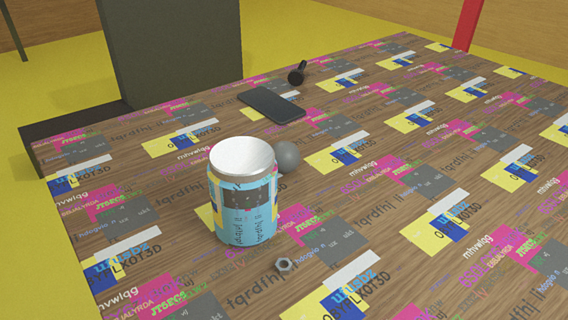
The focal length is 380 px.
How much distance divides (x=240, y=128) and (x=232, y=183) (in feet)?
1.04

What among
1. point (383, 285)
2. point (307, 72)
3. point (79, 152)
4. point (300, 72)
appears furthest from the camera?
point (307, 72)

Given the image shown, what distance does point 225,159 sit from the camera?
45.3 centimetres

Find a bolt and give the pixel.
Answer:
(297, 74)

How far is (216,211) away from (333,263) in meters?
0.17

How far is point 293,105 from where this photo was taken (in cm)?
80.3

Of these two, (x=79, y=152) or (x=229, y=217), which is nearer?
(x=229, y=217)

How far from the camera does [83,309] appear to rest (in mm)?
1400

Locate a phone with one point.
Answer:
(271, 105)

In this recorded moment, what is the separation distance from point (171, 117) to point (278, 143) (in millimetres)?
276

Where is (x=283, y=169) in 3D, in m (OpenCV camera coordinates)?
(-0.001, 0.016, 0.607)

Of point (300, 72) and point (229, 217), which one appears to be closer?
point (229, 217)

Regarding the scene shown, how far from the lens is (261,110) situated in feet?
2.57

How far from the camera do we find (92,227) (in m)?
0.53

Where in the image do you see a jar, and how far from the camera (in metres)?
(243, 191), 0.441 metres

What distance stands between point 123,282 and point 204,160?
0.25 m

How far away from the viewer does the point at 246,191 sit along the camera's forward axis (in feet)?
1.45

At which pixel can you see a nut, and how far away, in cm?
[283, 263], 48.6 cm

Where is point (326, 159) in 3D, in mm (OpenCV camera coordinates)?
(74, -1, 668)

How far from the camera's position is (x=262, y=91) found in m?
0.85

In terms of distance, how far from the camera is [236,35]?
7.880 ft
